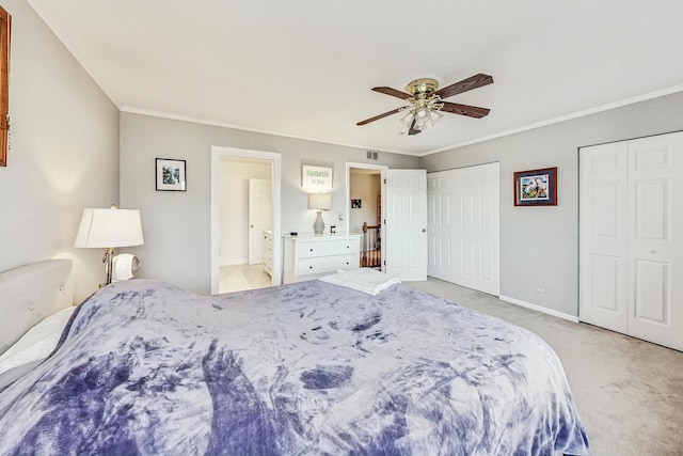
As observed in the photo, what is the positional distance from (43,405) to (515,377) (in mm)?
1438

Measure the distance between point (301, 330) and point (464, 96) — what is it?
105 inches

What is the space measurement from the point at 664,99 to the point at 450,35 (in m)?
2.50

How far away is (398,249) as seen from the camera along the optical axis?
5.00 meters

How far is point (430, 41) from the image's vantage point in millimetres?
1874

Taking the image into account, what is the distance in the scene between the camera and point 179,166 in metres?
3.37

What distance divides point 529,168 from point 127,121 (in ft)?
16.3

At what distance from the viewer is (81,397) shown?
683 millimetres

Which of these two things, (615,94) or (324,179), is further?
(324,179)

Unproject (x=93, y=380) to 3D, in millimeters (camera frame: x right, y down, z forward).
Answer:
(-650, 400, 728)

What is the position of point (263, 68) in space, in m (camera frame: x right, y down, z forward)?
(-0.63, -1.28, 2.23)

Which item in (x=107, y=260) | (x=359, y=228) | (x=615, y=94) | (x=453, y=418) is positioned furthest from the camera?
(x=359, y=228)

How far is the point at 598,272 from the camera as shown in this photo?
3.12m

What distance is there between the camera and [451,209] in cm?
484

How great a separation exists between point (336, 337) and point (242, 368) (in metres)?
0.49

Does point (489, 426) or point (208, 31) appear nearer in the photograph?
point (489, 426)

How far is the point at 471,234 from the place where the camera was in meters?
4.52

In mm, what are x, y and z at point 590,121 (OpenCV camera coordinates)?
(2805, -1201, 3127)

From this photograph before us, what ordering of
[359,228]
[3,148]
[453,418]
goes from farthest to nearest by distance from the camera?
[359,228]
[3,148]
[453,418]

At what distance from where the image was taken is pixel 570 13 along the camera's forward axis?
161 centimetres

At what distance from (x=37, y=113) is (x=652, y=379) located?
4.52m

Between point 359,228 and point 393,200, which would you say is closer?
point 393,200

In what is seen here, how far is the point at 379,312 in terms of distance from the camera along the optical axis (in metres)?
1.65
